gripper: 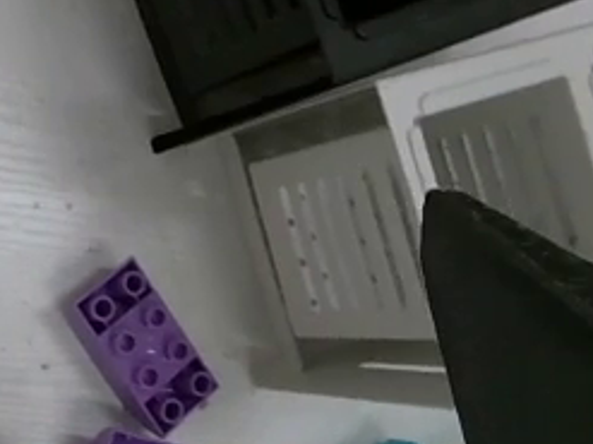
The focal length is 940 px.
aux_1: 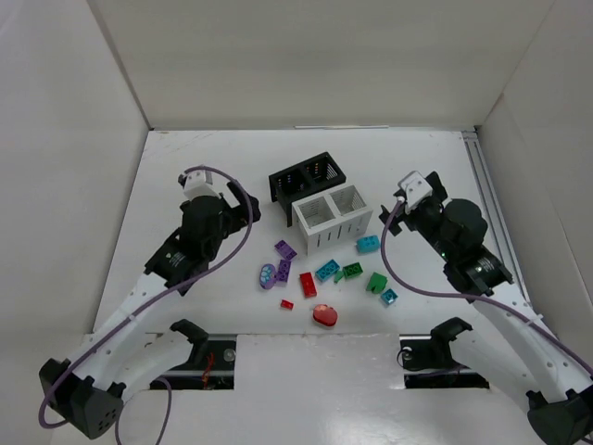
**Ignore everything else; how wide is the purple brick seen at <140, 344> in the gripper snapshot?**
~3.4 cm

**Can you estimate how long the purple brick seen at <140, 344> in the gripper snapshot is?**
~6.1 cm

